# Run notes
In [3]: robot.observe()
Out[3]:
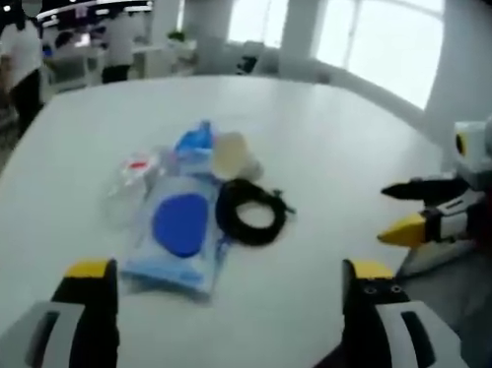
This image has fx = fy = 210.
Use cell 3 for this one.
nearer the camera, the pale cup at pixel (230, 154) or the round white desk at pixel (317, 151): the pale cup
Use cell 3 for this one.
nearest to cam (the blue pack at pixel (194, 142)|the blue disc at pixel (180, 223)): the blue disc
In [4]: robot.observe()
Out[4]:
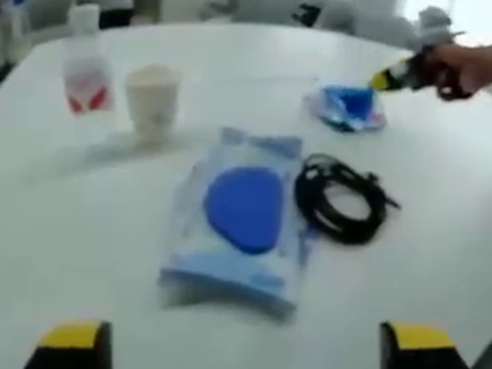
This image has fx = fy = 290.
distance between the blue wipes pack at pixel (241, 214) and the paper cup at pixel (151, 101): 16 cm
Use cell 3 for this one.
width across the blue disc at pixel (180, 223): 7 cm
